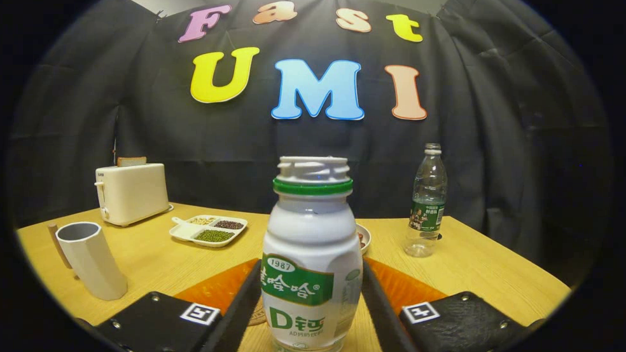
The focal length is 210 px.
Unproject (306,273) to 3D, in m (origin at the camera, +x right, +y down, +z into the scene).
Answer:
(-0.003, 0.049, 0.082)

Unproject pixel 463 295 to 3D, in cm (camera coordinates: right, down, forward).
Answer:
(7.2, 6.5, 6.3)

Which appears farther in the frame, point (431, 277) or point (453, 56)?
point (453, 56)

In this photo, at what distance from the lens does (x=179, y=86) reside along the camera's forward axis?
76.6 cm

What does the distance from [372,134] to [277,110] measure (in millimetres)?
366

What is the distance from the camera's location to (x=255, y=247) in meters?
0.343

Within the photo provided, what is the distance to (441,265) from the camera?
0.275 metres

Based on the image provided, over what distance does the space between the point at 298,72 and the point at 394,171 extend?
57.7 cm

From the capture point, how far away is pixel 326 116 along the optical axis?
73.1 cm

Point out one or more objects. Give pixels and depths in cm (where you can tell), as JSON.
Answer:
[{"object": "white juice bottle", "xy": [312, 272], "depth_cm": 8.2}, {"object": "round brownish coaster", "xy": [256, 316]}, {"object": "orange mat", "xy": [212, 290], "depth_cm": 8.8}, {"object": "clear water bottle", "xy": [426, 204]}, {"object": "wooden table", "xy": [486, 279]}, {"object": "cream toaster", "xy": [131, 192]}]

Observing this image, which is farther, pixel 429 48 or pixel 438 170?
pixel 429 48

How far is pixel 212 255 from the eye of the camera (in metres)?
0.298

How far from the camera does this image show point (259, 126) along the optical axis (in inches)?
29.08

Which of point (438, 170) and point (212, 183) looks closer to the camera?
point (438, 170)

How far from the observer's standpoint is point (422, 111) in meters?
0.733

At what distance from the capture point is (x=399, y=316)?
6.6 cm

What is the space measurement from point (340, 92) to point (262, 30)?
54.5 centimetres
